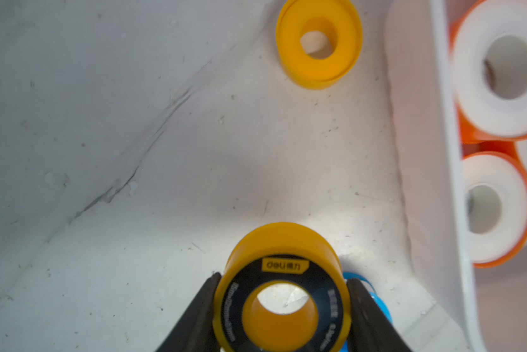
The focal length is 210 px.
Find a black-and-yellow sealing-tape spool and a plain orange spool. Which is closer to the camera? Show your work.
Black-and-yellow sealing-tape spool: at (282, 252), depth ≈ 7.9 cm
Plain orange spool: at (472, 135), depth ≈ 11.5 cm
Compare the depths: 7.9 < 11.5
Closer: black-and-yellow sealing-tape spool
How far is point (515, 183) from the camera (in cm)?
14.2
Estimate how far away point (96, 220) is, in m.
0.151
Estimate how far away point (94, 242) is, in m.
0.152
